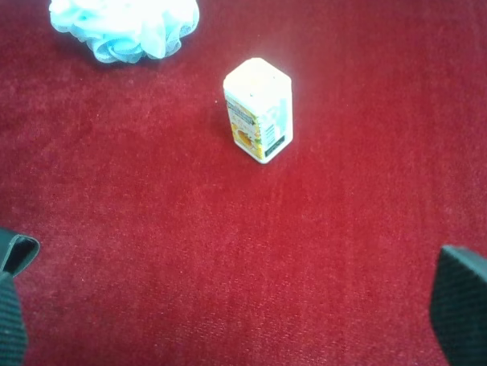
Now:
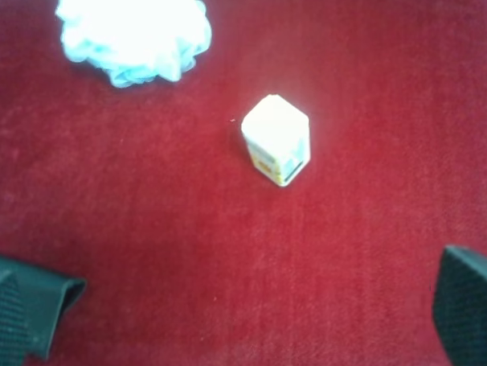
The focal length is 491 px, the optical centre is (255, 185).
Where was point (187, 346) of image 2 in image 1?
[144, 321]
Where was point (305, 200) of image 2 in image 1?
[286, 178]
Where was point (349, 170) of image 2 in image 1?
[333, 152]
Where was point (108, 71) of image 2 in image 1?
[91, 42]
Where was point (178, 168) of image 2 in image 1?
[155, 143]
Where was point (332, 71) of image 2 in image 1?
[319, 62]
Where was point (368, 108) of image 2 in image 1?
[354, 97]
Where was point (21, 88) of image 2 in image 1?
[2, 65]
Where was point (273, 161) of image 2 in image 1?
[253, 121]
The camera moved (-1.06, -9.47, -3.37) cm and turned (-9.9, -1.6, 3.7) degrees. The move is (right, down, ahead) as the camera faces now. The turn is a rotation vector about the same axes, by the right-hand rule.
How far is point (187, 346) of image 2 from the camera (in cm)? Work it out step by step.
Same point in image 1: (144, 321)
Lens distortion: small
Without the rotation = (144, 321) rotated by (9.9, 1.6, -3.7) degrees = (168, 239)
Parallax in y = 239 - 346 = -107 px
Pixels from centre = 239 - 185 = 54 px
Depth = (focal length * move down - pixels from centre * move ahead) / parallax = (491 * (-9.47) - 54 * (-3.37)) / (-107) = (-4649.77 - (-181.98)) / (-107) = -4467.79 / (-107) = 41.8 cm
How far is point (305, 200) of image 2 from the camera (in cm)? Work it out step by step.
Same point in image 1: (286, 178)
Lens distortion: small
Without the rotation = (286, 178) rotated by (9.9, 1.6, -3.7) degrees = (297, 90)
Parallax in y = 90 - 200 = -110 px
Pixels from centre = 90 - 185 = -95 px
Depth = (focal length * move down - pixels from centre * move ahead) / parallax = (491 * (-9.47) - (-95) * (-3.37)) / (-110) = (-4649.77 - 320.15) / (-110) = -4969.92 / (-110) = 45.2 cm
